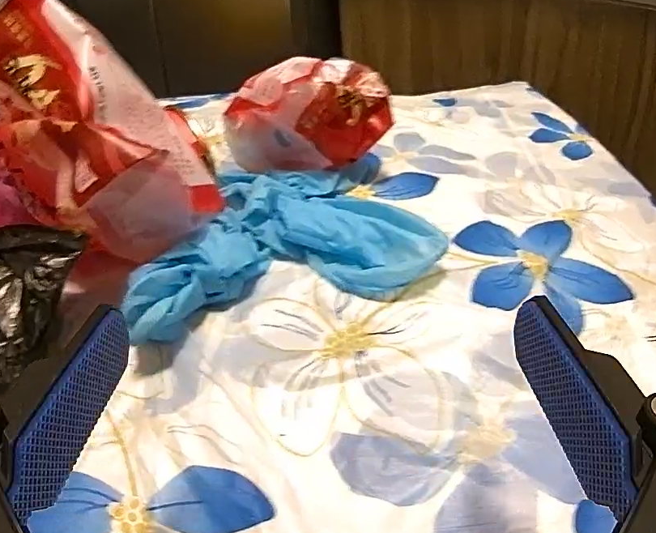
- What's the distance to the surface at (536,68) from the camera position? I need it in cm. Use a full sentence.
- The distance from the camera to the surface at (536,68) is 75.6 cm.
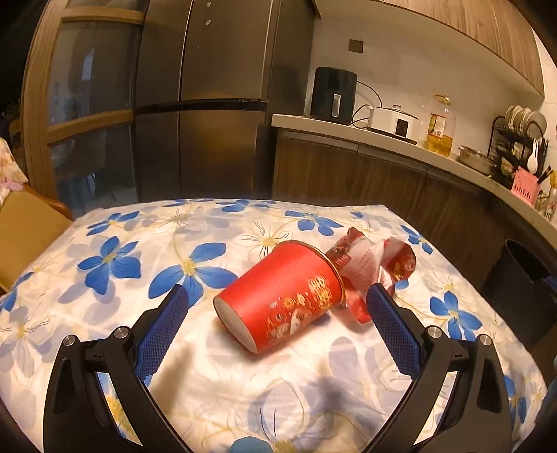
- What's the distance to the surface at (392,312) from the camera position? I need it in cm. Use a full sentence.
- The distance from the camera to the surface at (392,312) is 8.1 cm.
